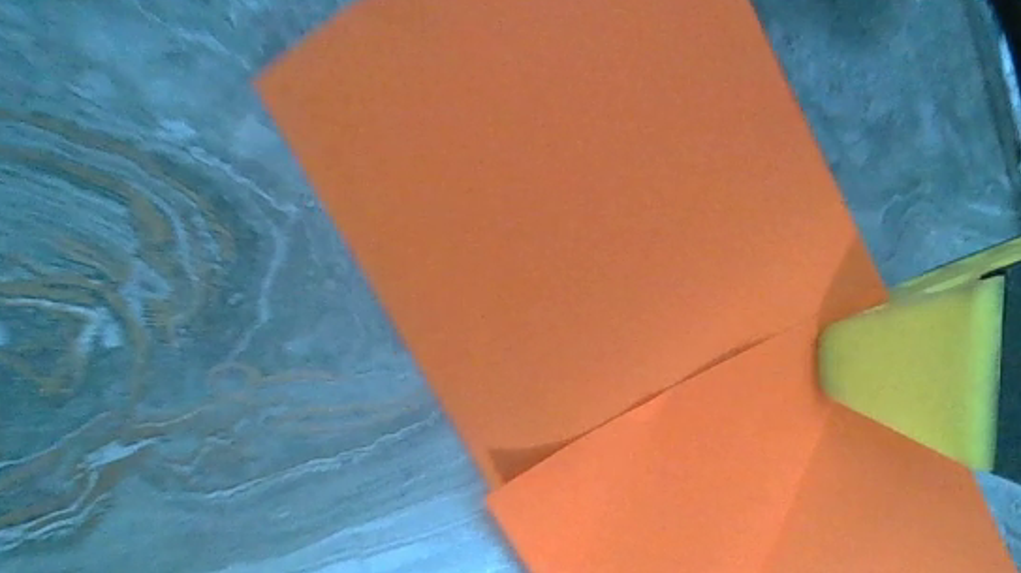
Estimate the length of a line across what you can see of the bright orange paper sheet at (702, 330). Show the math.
True size: about 9.8 cm
Endpoints: (467, 441), (865, 254)
Apparent size = sqrt((865 - 467)^2 + (441 - 254)^2) = 440 px
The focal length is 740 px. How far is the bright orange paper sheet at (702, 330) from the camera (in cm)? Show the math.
Distance = focal length * true size / apparent size = 740 * 9.8 / 440 = 16.5 cm
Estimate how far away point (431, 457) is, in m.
0.167
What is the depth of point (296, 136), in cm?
15.7
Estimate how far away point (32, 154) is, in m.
0.133
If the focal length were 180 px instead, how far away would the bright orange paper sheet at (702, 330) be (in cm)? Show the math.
Distance = focal length * true size / apparent size = 180 * 9.8 / 440 = 4.0 cm
